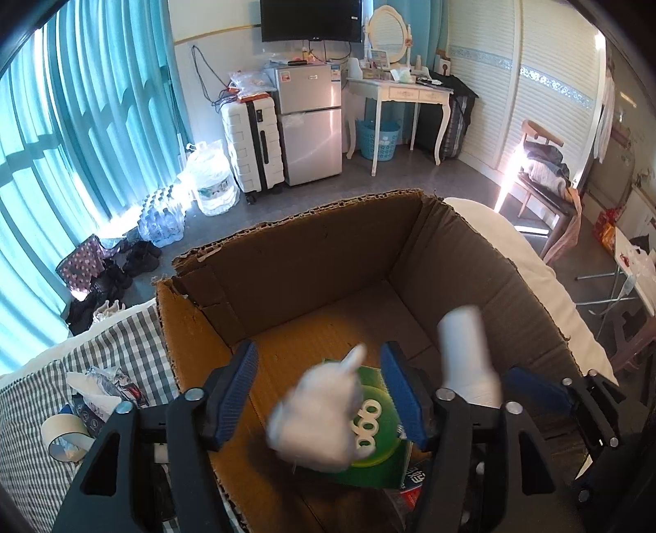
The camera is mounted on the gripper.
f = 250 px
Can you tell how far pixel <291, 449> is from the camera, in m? Close to 0.113 meters.
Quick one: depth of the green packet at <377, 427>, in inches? Roughly 5.7 inches from the viewpoint.
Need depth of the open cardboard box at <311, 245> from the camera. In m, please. It's 0.191 meters away.
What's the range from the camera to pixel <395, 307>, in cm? 28.7 centimeters.
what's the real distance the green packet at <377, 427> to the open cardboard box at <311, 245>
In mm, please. Estimated: 139 millimeters.
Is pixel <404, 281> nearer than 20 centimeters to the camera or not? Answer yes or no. No.
